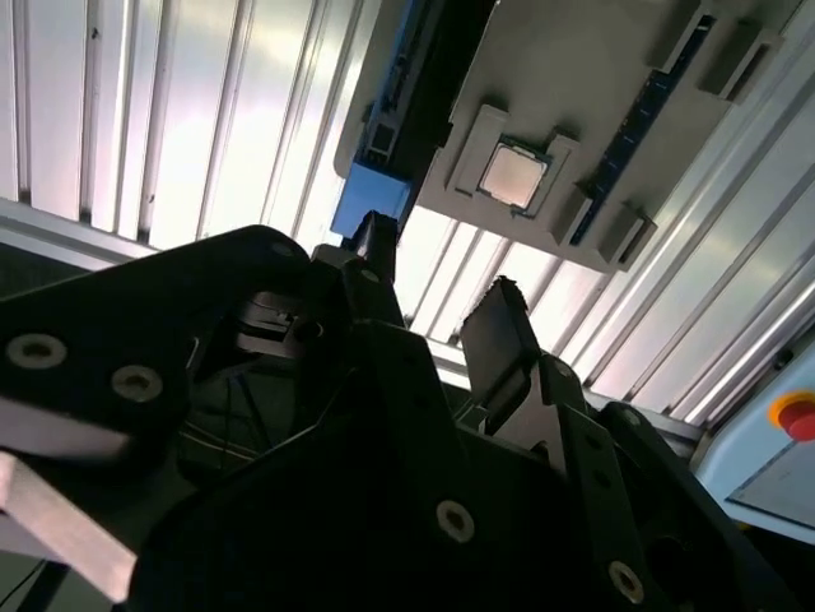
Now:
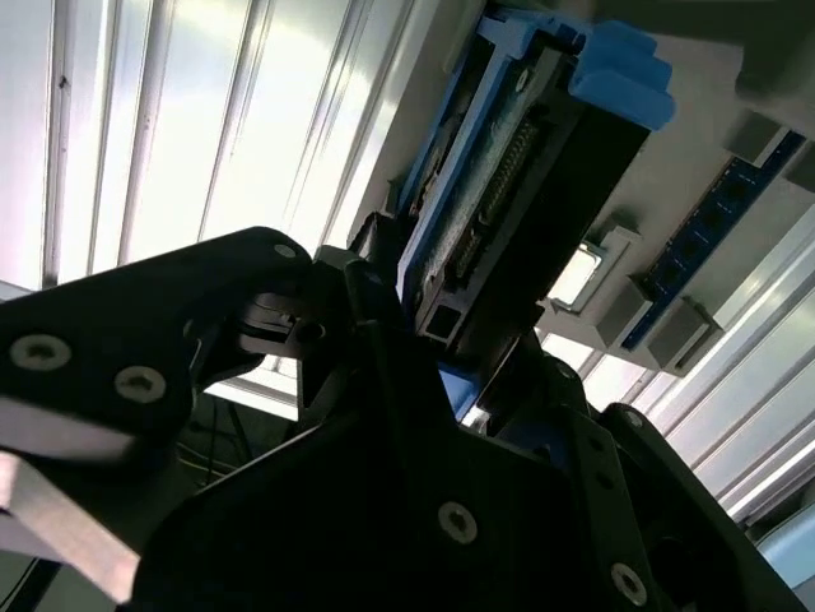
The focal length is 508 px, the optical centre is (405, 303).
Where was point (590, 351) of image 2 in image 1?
[547, 258]
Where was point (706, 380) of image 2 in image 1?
[655, 283]
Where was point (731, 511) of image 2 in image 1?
[693, 414]
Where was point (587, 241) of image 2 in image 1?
[534, 150]
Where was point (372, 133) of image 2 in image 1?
[350, 66]
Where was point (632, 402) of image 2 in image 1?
[592, 307]
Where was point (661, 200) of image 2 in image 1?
[595, 113]
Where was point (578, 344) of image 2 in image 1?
[538, 251]
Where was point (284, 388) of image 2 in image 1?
hidden
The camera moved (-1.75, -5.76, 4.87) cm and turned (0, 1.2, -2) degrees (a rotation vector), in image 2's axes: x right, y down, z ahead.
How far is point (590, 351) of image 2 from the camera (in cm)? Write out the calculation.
Same point in image 1: (547, 258)
Lens distortion: small
Without the rotation = (547, 258) rotated by (0, -1.2, 2) degrees = (537, 263)
Disparity in y = 263 - 351 = -88 px
Pixels from centre = 263 - 303 = -40 px
Depth = (focal length * move down - pixels from centre * move ahead) / disparity = (508 * (-5.76) - (-40) * 4.87) / (-88) = (-2926.08 - (-194.8)) / (-88) = -2731.28 / (-88) = 31.0 cm
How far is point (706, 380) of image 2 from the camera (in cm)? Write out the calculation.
Same point in image 1: (655, 283)
Lens distortion: small
Without the rotation = (655, 283) rotated by (0, -1.2, 2) degrees = (642, 292)
Disparity in y = 292 - 380 = -88 px
Pixels from centre = 292 - 303 = -11 px
Depth = (focal length * move down - pixels from centre * move ahead) / disparity = (508 * (-5.76) - (-11) * 4.87) / (-88) = (-2926.08 - (-53.57)) / (-88) = -2872.51 / (-88) = 32.6 cm
